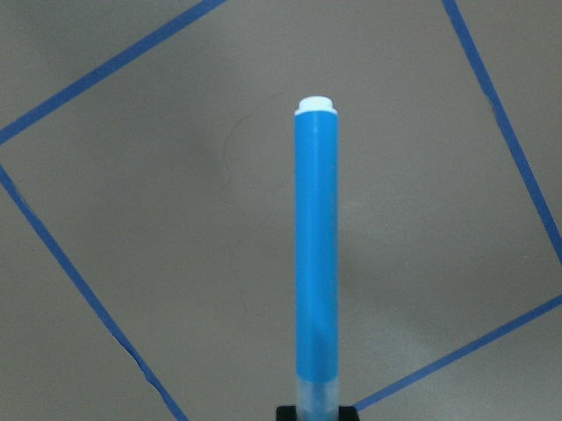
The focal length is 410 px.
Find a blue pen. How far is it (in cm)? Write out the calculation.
Position in the image: (314, 116)
Edges: (296, 258), (336, 258)
Apparent size = 336 - 296 = 40 px
Real size ≈ 1.2 cm
Depth = focal length · real size / apparent size = 410 · 1.2 / 40 = 12.3 cm
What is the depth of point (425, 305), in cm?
38.9
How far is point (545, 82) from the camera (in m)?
0.343
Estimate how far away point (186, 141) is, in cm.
34.5
